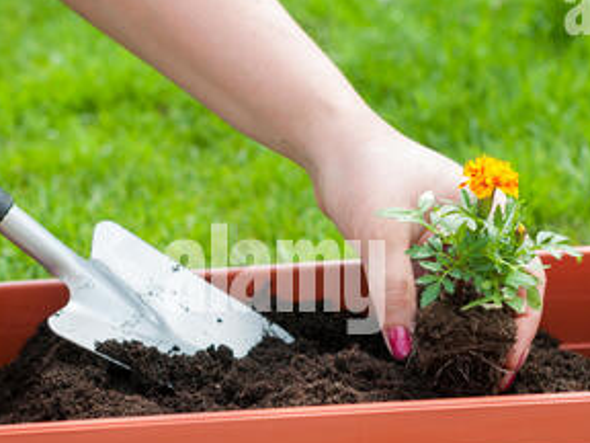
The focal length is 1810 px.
Q1. How far would I have to move to get from the pot rim at [322, 423] to the garden trowel at [95, 282] in a straight line? I need it in millimetres.
A1. 204mm

Q2. What gripper opening do I need for the plant root ball? I need it in millimetres.
A2. 54mm

Q3. Checking: how far is the plant root ball from my camera right now? I need it in millimetres.
A3. 887mm

Q4. From where the camera stands, is the garden trowel or the pot rim closer?
A4. the pot rim

